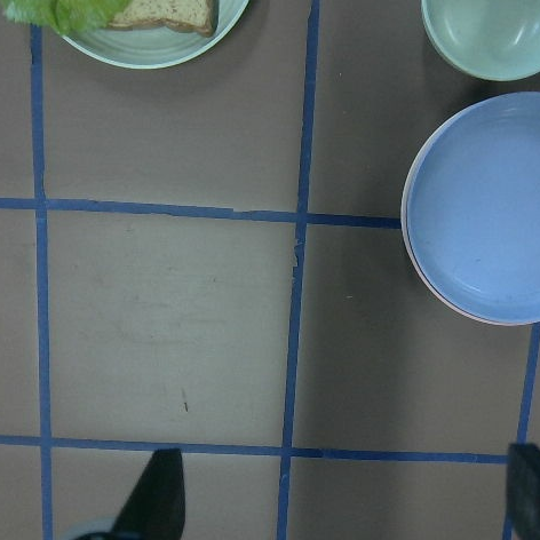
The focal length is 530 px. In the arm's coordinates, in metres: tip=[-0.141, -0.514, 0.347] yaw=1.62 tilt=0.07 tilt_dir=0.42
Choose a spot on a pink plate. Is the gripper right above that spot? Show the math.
Pink plate: pixel (436, 288)
Where the gripper would land: (304, 264)
Error right in the picture ≈ 0.120 m
Error up in the picture ≈ -0.019 m
Picture right, in the arm's axes = (cos(yaw), sin(yaw)) = (cos(1.62), sin(1.62)) = (-0.049, 0.999)
Picture up, in the arm's axes = (-sin(yaw), cos(yaw)) = (-0.999, -0.049)
Move = error right × picture right + error up × picture up = 0.120 × (-0.049, 0.999) + (-0.019) × (-0.999, -0.049) = (0.013, 0.121) m
Target = tip + move = (-0.141, -0.514) + (0.013, 0.121) = (-0.128, -0.393) m
Length of the move = √(0.013² + 0.121²) = 0.122 m
Lined up (within 0.02 m)? 0.122 ≥ 0.02, so no
